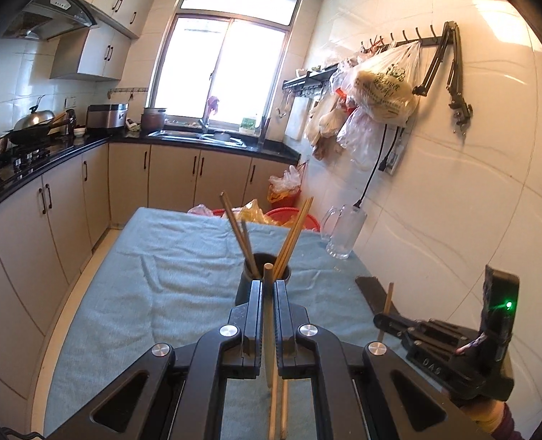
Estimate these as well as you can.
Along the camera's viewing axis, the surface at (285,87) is 170.1 cm out.
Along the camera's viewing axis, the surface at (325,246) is 70.1 cm out.
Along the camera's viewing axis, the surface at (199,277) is 42.9 cm out.
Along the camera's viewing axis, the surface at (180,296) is 36.8 cm out.
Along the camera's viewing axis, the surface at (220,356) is 6.4 cm out.
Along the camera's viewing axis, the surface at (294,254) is 60.5 cm out.
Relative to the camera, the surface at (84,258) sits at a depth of 107.2 cm.
